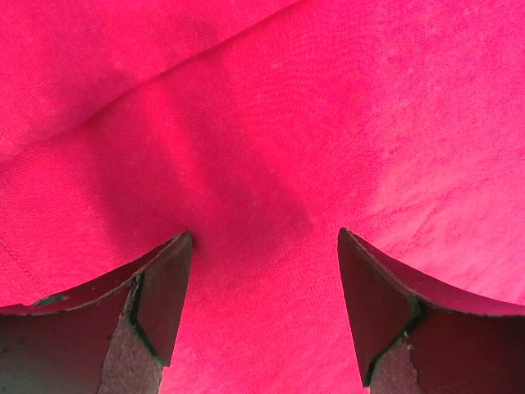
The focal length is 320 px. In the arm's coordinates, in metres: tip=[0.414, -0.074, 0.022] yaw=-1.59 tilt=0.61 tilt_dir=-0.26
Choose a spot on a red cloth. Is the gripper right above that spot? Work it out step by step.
Red cloth: pixel (256, 126)
Going straight down, the gripper lands at: (260, 231)
Error right in the picture ≈ -0.002 m
Error up in the picture ≈ 0.050 m
Picture right, in the arm's axes = (cos(yaw), sin(yaw)) = (cos(-1.59), sin(-1.59)) = (-0.019, -1.000)
Picture up, in the arm's axes = (-sin(yaw), cos(yaw)) = (1.000, -0.019)
Move = error right × picture right + error up × picture up = -0.002 × (-0.019, -1.000) + 0.050 × (1.000, -0.019) = (0.050, 0.001) m
New position = tip + move = (0.414, -0.074) + (0.050, 0.001) = (0.464, -0.073) m
Distance to move = √(0.050² + 0.001²) = 0.050 m
Lined up (within 0.02 m)? 0.050 ≥ 0.02, so no
